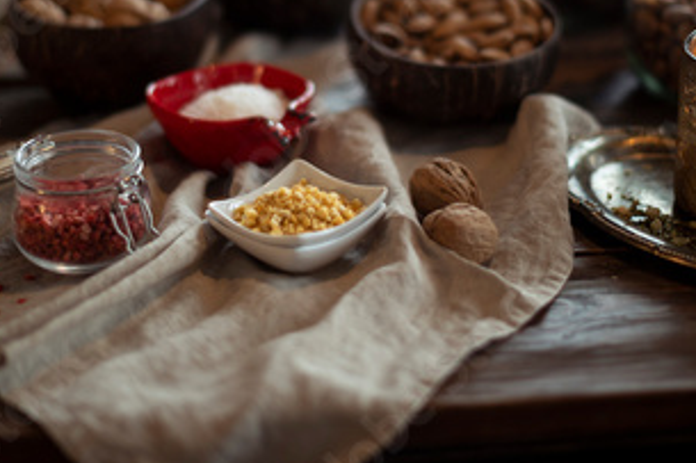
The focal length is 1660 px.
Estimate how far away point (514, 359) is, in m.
0.814
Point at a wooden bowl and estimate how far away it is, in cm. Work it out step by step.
Location: (448, 78)
Endpoints: (350, 58), (553, 69)
Apparent size = sqrt((553 - 350)**2 + (69 - 58)**2) = 203 px
True size ~ 12.1 cm
Depth = focal length * true size / apparent size = 1660 * 12.1 / 203 = 98.9 cm
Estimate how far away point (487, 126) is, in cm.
100.9
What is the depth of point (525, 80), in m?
0.990
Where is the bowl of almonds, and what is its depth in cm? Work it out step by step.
Location: (452, 44)
Endpoints: (348, 39), (557, 46)
Apparent size = sqrt((557 - 348)**2 + (46 - 39)**2) = 209 px
True size ~ 12.7 cm
Depth = focal length * true size / apparent size = 1660 * 12.7 / 209 = 100.9 cm
